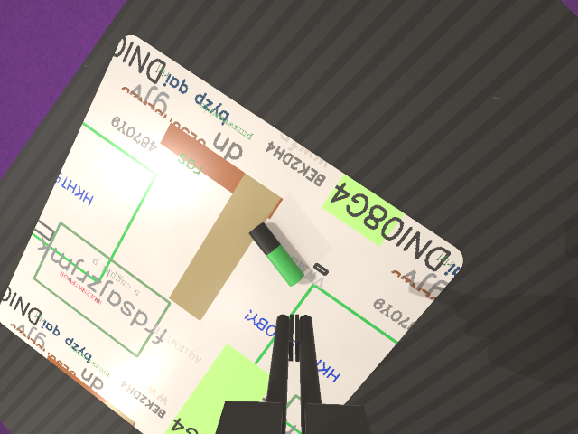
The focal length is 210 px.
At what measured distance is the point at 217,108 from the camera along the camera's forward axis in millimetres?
210

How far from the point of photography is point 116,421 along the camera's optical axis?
26.6 cm

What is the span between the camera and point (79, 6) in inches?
36.63

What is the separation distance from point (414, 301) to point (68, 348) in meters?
0.406

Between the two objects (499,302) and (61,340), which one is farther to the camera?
(61,340)

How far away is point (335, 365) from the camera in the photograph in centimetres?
22.1

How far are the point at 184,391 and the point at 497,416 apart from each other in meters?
0.325

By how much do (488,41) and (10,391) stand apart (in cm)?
66.5

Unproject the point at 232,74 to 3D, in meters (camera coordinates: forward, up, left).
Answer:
(0.207, 0.138, 0.055)

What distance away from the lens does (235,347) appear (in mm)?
234

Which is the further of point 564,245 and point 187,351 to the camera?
point 187,351

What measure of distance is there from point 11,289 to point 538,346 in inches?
22.81

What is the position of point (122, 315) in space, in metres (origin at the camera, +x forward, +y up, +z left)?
(0.248, -0.114, 0.194)

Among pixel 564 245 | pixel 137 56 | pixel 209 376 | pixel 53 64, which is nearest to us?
pixel 564 245

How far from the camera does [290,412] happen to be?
0.764ft

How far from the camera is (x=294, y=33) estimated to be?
196 millimetres

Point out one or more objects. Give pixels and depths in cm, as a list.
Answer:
- battery (276, 254): 19.9 cm

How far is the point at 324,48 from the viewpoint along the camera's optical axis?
194mm
